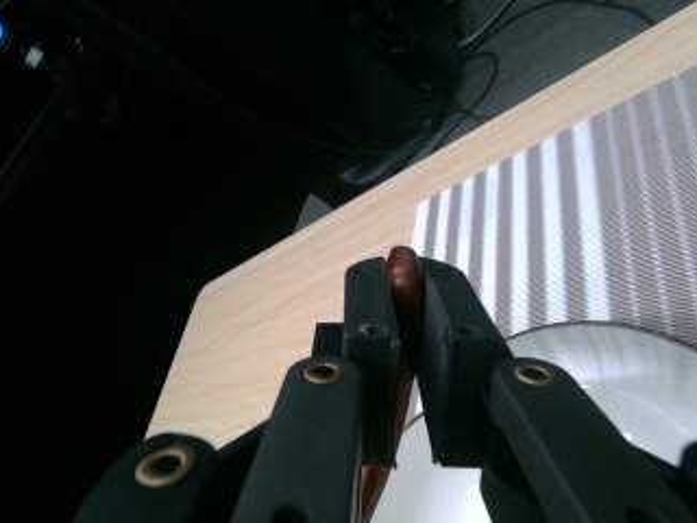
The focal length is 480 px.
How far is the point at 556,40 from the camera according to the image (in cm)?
141.1

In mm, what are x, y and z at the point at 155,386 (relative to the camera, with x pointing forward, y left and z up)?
(1250, 509, -331)

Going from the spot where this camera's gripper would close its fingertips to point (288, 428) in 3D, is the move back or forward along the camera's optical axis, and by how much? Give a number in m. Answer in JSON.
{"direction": "back", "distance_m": 0.055}

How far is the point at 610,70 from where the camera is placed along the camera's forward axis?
12.18 inches

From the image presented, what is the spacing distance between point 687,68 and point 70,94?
4.431 ft

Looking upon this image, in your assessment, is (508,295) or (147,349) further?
(147,349)

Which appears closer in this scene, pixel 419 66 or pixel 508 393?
pixel 508 393

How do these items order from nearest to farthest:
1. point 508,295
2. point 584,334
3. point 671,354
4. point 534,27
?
point 671,354
point 584,334
point 508,295
point 534,27

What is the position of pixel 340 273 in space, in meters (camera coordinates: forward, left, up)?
(0.456, 0.007, -0.011)

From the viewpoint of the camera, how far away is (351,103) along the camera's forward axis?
5.014 ft

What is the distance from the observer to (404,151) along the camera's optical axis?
65.47 inches

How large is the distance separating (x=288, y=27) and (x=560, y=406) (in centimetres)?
148.2

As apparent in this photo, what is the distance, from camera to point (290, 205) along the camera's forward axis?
1691mm

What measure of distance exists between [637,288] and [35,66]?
55.91 inches

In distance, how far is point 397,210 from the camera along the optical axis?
430 mm

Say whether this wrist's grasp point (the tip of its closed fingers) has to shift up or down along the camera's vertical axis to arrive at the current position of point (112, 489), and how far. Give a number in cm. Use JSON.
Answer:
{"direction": "down", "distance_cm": 1.8}

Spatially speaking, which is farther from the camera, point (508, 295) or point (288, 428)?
point (508, 295)

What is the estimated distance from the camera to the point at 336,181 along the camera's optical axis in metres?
1.69

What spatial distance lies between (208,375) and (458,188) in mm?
397

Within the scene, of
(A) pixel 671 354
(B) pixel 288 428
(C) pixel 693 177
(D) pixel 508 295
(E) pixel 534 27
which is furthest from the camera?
(E) pixel 534 27

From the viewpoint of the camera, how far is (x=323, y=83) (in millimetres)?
1472

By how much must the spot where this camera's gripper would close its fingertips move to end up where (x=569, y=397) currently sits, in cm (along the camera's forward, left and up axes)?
(-5.1, -1.9, -1.1)

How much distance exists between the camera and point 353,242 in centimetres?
46.2

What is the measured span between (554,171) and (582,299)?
9.8cm

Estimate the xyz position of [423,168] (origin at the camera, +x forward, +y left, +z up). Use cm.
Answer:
(42.9, -6.8, 8.4)

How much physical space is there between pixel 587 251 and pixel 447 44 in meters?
1.66

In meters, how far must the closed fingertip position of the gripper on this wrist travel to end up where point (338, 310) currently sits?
0.32
